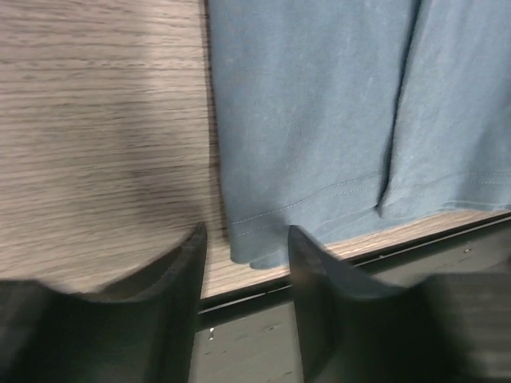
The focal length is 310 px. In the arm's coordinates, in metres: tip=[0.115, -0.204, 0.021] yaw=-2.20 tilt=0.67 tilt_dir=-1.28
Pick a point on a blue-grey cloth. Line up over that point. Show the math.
Blue-grey cloth: at (364, 109)
Spot straight below the gripper: (241, 223)
Offset right in the picture: about 0.071 m
Offset up in the picture: about 0.053 m
Picture right, in the arm's axes = (cos(yaw), sin(yaw)) = (cos(-2.20), sin(-2.20)) = (-0.589, -0.808)
Picture up, in the arm's axes = (-sin(yaw), cos(yaw)) = (0.808, -0.589)
Move = offset right * picture right + offset up * picture up = 0.071 * (-0.589, -0.808) + 0.053 * (0.808, -0.589) = (0.001, -0.089) m
Goal = tip + move = (0.115, -0.204) + (0.001, -0.089) = (0.116, -0.293) m
Length of the move = sqrt(0.001^2 + (-0.089)^2) = 0.089 m
Lined up to begin with (within 0.02 m)? 0.089 >= 0.02, so no
